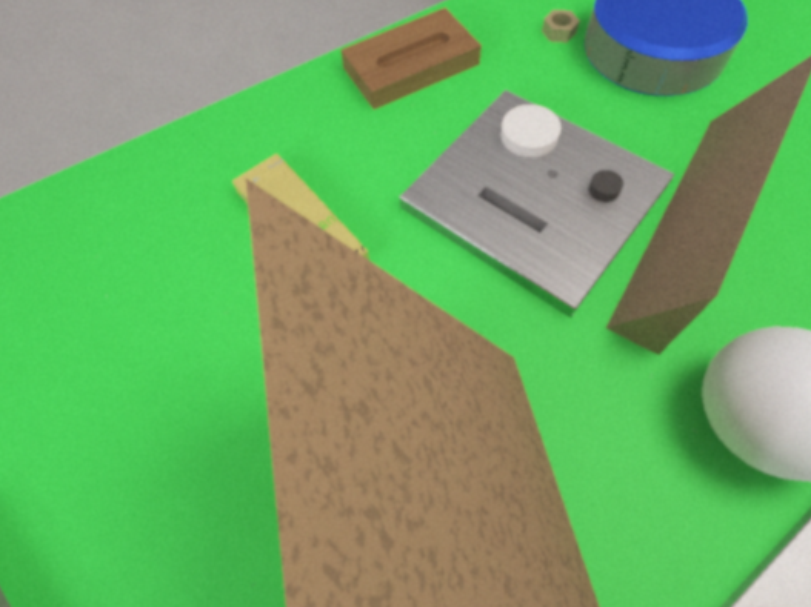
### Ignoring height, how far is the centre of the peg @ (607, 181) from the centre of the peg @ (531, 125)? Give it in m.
0.052

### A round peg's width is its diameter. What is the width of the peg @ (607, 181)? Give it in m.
0.016

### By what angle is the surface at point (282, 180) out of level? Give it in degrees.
0

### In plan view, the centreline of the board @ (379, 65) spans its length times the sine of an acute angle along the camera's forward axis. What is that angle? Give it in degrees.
28

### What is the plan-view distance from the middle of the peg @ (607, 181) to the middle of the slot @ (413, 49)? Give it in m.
0.147

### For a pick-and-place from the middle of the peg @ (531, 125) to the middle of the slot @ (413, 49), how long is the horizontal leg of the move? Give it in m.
0.095

